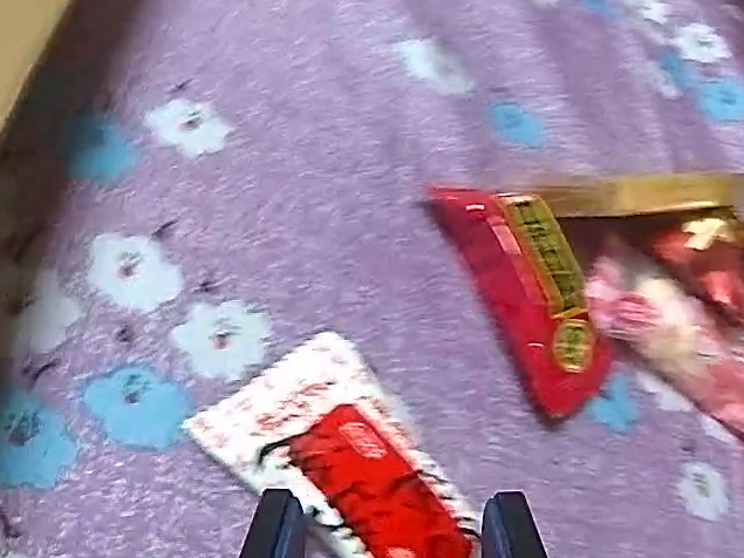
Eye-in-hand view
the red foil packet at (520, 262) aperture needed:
2.6 cm
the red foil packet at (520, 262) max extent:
6.0 cm
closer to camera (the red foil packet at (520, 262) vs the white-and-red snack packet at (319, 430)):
The white-and-red snack packet
